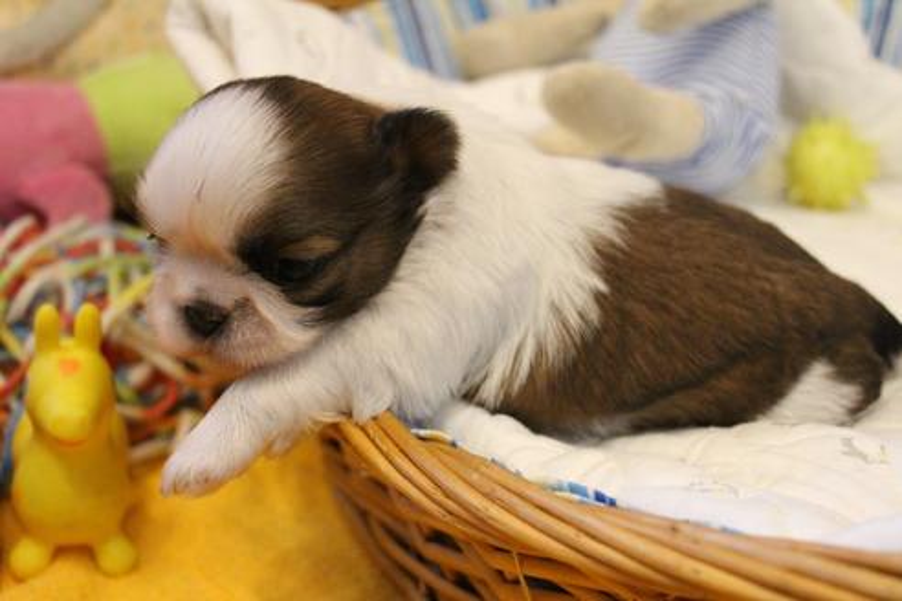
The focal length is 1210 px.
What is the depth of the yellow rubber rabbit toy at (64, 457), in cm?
26.7
